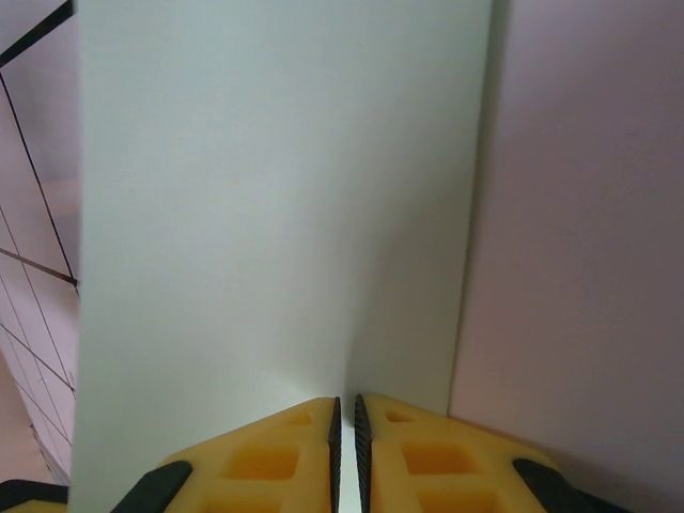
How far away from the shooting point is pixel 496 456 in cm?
6.4

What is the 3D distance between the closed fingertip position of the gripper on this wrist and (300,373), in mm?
18

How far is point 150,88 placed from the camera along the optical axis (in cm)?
10.7

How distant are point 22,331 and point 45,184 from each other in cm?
24.7

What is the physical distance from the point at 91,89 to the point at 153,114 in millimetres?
36

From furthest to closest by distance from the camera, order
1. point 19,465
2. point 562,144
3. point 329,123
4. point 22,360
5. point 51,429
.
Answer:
point 19,465 → point 51,429 → point 22,360 → point 329,123 → point 562,144

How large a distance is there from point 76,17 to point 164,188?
0.055m

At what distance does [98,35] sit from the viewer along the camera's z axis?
115mm

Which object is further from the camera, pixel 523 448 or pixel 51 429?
pixel 51 429

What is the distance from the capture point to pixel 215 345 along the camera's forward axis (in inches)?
5.11

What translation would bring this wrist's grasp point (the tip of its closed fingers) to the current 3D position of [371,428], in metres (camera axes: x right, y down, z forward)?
(0.003, -0.005, -0.019)

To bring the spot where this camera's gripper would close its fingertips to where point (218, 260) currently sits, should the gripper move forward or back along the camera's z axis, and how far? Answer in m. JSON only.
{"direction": "forward", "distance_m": 0.019}

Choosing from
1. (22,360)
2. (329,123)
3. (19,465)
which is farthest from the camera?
(19,465)

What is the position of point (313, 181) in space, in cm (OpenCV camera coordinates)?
(-0.5, -1.5, 8.1)

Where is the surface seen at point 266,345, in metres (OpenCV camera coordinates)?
(-0.020, 0.022, 0.111)

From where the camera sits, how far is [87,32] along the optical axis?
118 mm

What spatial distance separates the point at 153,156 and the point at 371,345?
81 mm

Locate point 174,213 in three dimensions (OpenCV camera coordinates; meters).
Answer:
(-0.047, -0.014, 0.120)

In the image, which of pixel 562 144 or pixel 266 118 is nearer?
pixel 562 144

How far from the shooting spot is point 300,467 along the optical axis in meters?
0.062

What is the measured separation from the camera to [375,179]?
2.80 inches

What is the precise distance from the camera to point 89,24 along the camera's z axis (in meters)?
0.116

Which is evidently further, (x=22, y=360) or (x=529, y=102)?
(x=22, y=360)

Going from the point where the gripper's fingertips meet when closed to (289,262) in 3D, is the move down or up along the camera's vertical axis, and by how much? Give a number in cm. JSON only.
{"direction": "up", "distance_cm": 3.4}

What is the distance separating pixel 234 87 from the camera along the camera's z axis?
8.6cm
